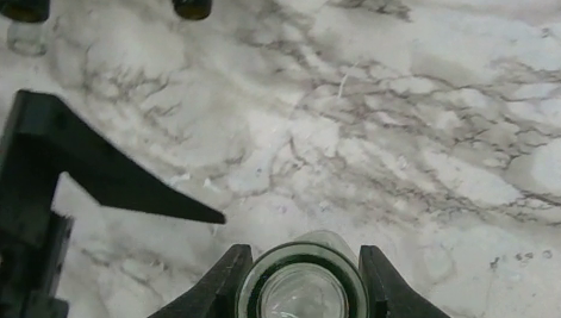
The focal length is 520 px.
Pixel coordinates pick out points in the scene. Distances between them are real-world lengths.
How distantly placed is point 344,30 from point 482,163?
0.157 metres

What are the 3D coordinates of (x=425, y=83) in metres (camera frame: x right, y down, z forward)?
(0.113, -0.058, 0.397)

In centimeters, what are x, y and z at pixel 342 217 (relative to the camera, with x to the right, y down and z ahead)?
(4.8, 4.5, 39.1)

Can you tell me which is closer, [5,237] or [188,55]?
[5,237]

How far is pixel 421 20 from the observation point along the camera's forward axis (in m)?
0.411

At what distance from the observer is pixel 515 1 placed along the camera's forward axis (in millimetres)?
390

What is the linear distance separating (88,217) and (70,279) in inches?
2.15

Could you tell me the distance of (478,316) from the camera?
343 millimetres

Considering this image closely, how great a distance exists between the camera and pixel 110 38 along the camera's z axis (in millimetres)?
503

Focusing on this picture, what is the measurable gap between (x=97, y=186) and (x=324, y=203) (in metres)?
0.179

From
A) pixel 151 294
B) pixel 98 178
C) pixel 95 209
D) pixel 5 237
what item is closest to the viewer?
pixel 5 237

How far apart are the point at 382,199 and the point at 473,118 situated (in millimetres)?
91

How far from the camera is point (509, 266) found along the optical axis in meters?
0.345

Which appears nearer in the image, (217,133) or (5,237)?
(5,237)

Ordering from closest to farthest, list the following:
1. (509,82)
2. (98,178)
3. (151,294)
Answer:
(98,178), (509,82), (151,294)

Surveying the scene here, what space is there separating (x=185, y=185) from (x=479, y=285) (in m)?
0.247

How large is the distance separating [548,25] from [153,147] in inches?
13.18

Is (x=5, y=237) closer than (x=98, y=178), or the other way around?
(x=5, y=237)

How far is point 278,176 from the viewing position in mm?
416

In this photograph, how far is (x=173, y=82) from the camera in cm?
47.0

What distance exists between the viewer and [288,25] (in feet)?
1.468

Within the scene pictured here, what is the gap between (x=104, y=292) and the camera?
441 mm

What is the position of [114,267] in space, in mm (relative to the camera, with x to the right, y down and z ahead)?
(-138, 91, 444)
